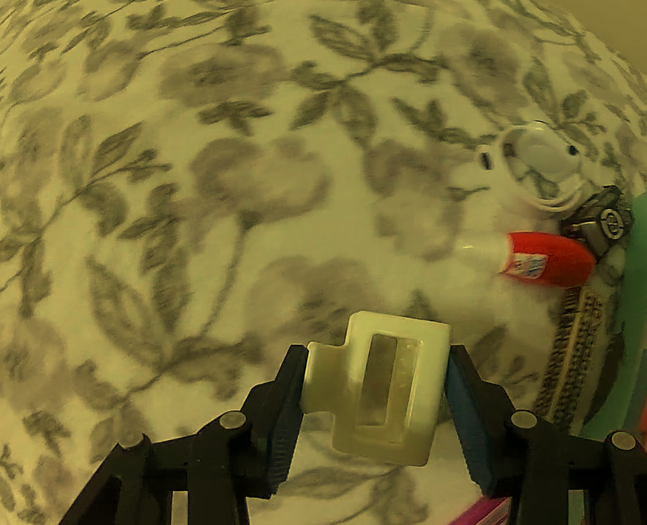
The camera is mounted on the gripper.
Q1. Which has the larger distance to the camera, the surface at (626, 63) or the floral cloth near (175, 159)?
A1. The surface at (626, 63)

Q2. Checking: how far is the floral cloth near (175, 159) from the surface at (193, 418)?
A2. 123 millimeters

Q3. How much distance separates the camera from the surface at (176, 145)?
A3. 163 millimeters

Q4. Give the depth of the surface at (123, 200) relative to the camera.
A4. 154 millimeters

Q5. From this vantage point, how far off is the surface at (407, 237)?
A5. 160 millimeters

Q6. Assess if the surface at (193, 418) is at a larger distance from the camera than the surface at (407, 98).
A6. No

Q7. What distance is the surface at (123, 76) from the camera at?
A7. 172 millimeters

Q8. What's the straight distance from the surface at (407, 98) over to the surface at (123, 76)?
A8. 177 millimeters

